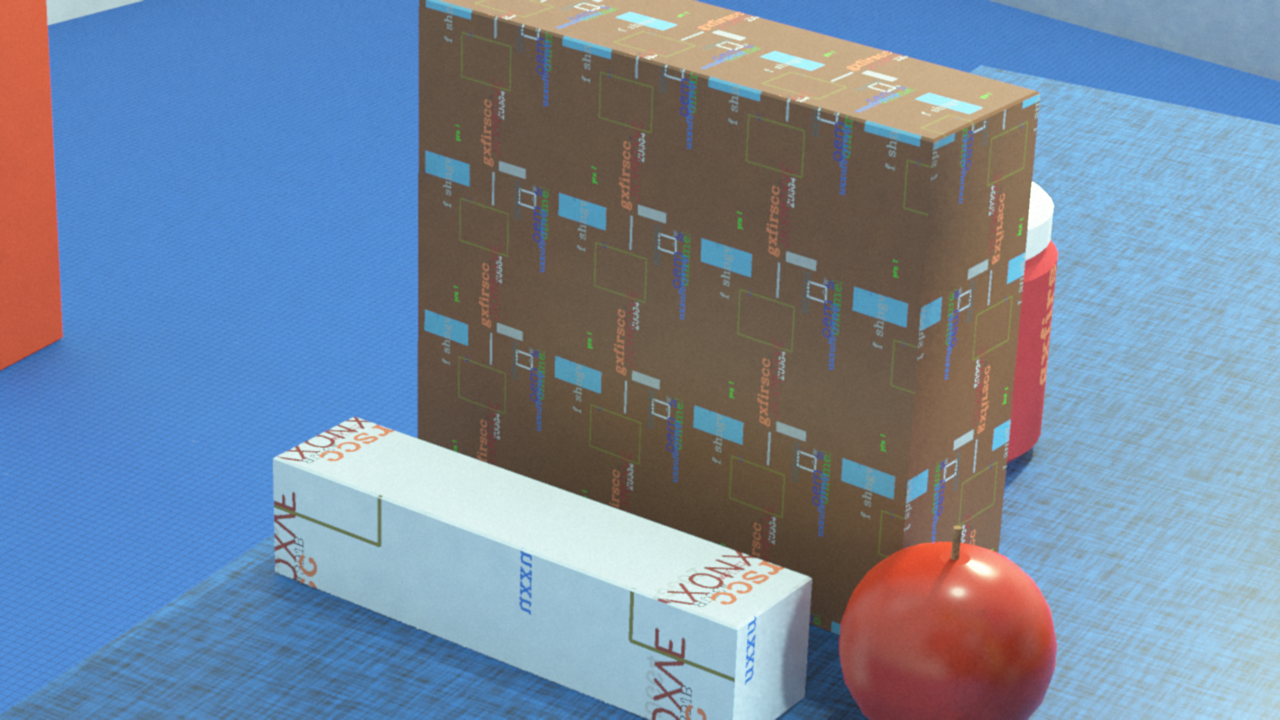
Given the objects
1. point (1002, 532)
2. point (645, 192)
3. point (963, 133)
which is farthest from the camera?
point (1002, 532)

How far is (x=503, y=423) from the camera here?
41.54 inches

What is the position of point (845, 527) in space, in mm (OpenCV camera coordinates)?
(65, 53, 973)

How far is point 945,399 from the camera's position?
3.136 ft

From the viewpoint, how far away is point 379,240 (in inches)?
147.58

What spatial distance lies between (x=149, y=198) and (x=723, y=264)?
9.702ft

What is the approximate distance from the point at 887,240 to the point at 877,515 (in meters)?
0.09

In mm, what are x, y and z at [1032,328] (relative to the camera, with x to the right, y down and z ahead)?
(139, -11, 1083)

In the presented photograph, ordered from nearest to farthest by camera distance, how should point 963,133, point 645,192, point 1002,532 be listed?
point 963,133, point 645,192, point 1002,532

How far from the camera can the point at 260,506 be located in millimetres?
3088

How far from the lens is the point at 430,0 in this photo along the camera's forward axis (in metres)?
1.01

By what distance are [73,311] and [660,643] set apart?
2.68 m

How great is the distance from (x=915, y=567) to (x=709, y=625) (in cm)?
6.4

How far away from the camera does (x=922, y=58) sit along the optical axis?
4.46 m

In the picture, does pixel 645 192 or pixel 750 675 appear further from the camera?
pixel 645 192

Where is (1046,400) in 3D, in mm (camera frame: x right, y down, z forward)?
(154, 15, 1162)

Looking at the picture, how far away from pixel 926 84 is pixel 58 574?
211.5 cm

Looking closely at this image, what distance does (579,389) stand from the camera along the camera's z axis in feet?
3.37

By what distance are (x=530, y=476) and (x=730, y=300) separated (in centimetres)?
12.0

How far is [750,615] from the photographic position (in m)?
0.91

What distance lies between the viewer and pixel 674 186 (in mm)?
974
